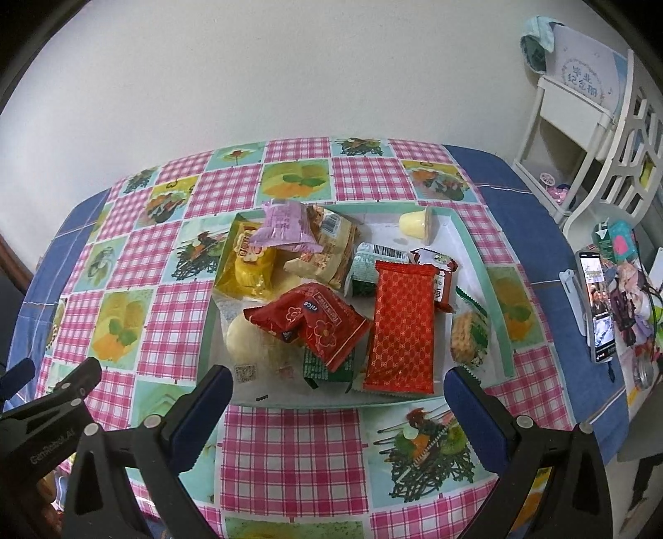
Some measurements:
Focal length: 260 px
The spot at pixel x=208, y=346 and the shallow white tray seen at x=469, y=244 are 31.6 centimeters apart.
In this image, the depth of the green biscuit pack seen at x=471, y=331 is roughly 19.8 centimeters.
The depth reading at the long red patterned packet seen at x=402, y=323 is 21.7 centimeters.
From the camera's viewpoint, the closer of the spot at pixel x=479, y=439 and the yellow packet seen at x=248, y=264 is the spot at pixel x=479, y=439.
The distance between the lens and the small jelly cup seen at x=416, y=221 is 29.1 centimeters.
